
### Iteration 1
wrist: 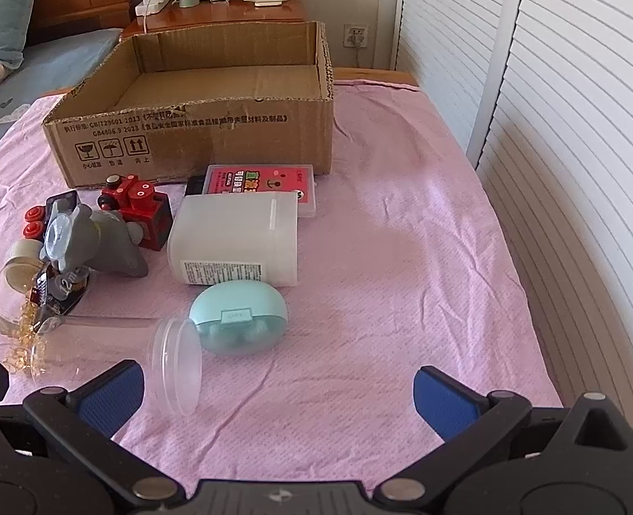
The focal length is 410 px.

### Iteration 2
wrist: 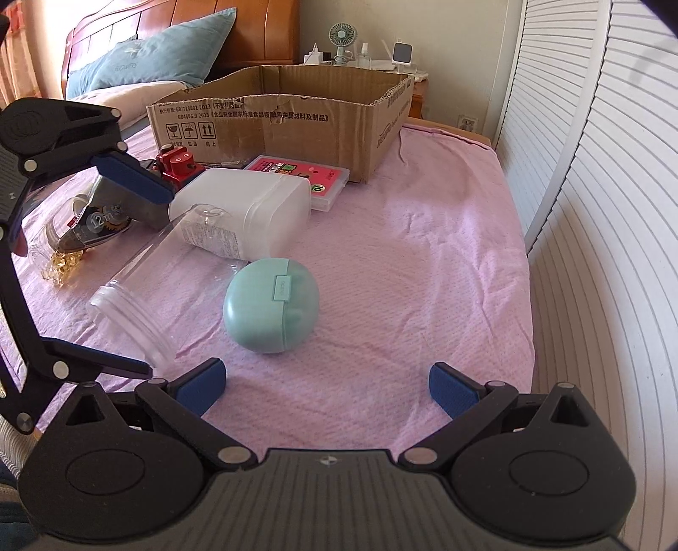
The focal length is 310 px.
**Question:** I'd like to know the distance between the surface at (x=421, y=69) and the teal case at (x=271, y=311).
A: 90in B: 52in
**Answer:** B: 52in

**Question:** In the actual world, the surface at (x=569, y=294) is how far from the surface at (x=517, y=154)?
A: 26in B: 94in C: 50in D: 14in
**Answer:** A: 26in

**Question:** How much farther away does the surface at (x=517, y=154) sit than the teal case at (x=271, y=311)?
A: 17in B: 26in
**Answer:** B: 26in

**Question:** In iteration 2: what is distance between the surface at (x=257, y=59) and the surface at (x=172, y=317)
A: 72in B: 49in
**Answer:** B: 49in

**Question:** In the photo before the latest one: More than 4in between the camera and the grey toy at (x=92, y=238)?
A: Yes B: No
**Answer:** A: Yes

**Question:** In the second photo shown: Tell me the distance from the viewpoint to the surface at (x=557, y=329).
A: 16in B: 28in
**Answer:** A: 16in

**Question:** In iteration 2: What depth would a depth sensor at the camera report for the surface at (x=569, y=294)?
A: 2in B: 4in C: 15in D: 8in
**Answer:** C: 15in

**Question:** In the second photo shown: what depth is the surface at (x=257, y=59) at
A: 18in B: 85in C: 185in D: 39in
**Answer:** D: 39in

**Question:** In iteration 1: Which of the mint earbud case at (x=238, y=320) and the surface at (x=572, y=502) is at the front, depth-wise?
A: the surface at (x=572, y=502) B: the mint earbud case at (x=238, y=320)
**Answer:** A: the surface at (x=572, y=502)

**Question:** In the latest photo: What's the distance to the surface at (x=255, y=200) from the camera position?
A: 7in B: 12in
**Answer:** A: 7in

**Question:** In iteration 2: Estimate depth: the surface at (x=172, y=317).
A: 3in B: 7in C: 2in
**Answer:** B: 7in

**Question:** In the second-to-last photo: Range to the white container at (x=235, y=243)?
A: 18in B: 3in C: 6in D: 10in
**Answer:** D: 10in

